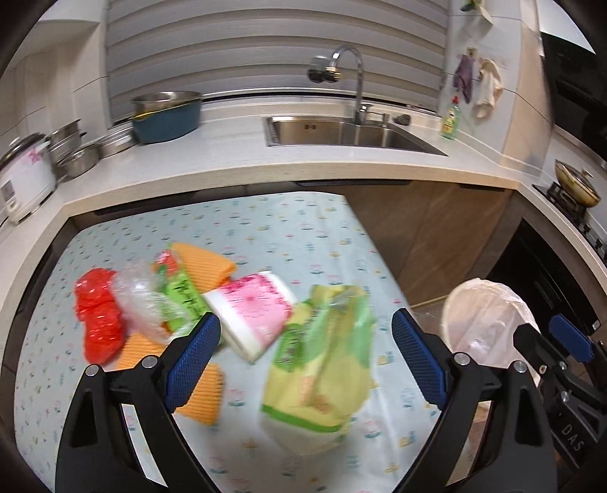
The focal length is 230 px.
depth reading for the table at (311, 235) ... 381 millimeters
pixel (271, 56) range from camera ... 724 millimeters
pixel (143, 110) compared to pixel (252, 409), nearer ... Pixel (252, 409)
further back: pixel (152, 131) or pixel (492, 234) ... Pixel (492, 234)
pixel (355, 179) depth from viewpoint ... 508 millimeters
camera depth of pixel (372, 277) ... 316 millimeters
